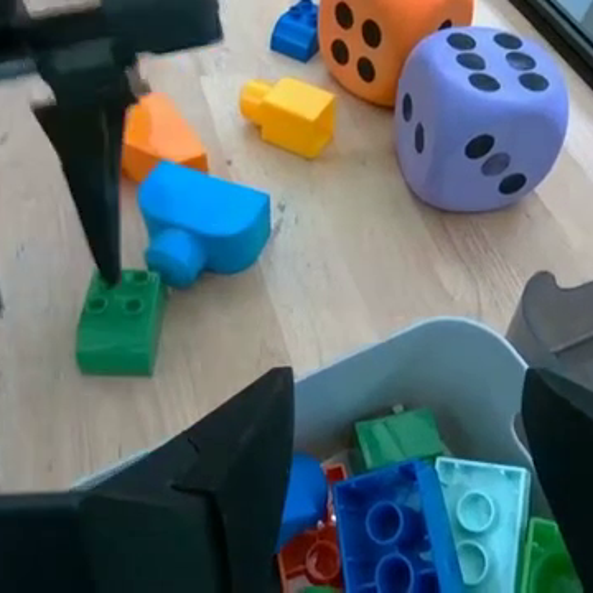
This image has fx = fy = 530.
the yellow block @ (287, 106) camera range	32 centimeters.
farthest of the blue block @ (394, 529) and the green block @ (119, 326)	The green block.
camera range to the orange block @ (158, 134)	29 centimeters.
the yellow block @ (287, 106) est. width	4 centimeters.
